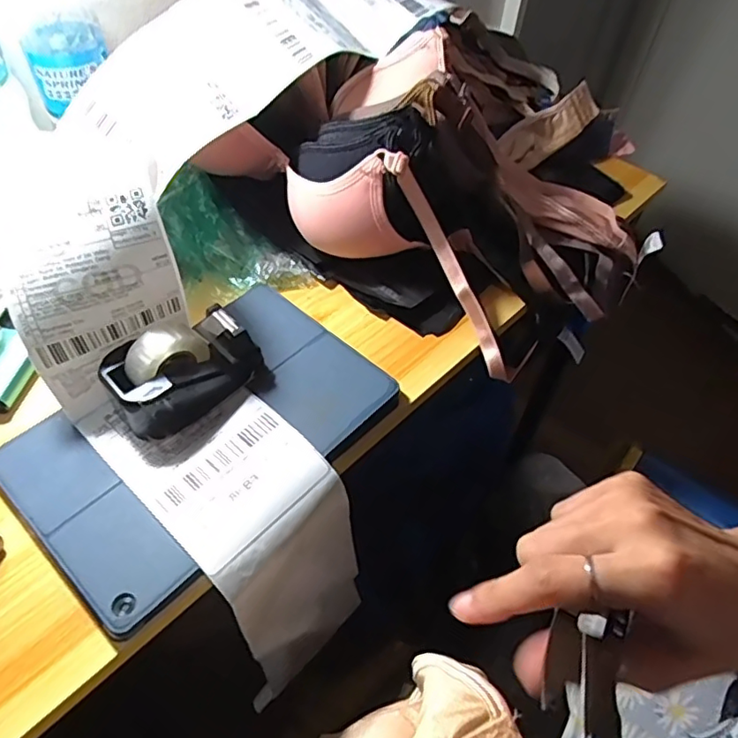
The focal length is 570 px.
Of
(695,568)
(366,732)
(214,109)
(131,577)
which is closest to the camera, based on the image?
(695,568)

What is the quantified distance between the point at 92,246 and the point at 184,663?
399 millimetres

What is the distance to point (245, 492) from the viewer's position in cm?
36.2

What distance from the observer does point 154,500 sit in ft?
1.166

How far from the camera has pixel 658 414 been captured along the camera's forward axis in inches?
58.35

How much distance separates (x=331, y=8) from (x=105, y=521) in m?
0.463

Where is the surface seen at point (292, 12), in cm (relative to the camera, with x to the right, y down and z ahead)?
(-6.1, -28.6, 45.5)

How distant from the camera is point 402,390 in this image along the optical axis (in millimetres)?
434

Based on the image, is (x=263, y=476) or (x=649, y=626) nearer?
(x=649, y=626)

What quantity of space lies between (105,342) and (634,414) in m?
1.442

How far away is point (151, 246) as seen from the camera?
1.135ft

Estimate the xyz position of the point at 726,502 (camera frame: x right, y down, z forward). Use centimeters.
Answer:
(45.0, 16.9, 71.5)

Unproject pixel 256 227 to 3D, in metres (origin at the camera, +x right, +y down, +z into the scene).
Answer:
(-0.108, -0.136, 0.545)

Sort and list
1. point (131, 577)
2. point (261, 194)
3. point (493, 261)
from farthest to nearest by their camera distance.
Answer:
point (261, 194) → point (493, 261) → point (131, 577)

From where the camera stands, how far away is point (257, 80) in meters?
0.433

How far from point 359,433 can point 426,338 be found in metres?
0.108

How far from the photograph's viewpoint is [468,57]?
541 millimetres

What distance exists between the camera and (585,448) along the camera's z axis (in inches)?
49.29

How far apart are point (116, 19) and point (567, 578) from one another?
55.4cm

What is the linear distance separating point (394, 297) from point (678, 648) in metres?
0.325

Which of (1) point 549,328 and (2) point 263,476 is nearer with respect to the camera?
(2) point 263,476

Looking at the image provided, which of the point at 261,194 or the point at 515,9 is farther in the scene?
the point at 515,9

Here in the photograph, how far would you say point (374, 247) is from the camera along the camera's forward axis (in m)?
0.457
